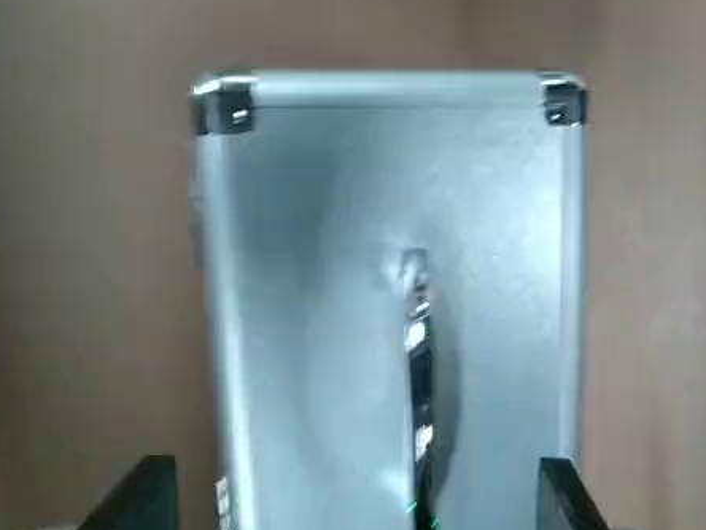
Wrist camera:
tcp to the case lid @ (328, 354) along the approach axis, how far
Round it. Tell me briefly. Around 0.09 meters to go.
How far apart sideways are the gripper tips and the case lid @ (328, 354), and in what direction? Round it. Tell me briefly. Maybe 0.02 meters left.
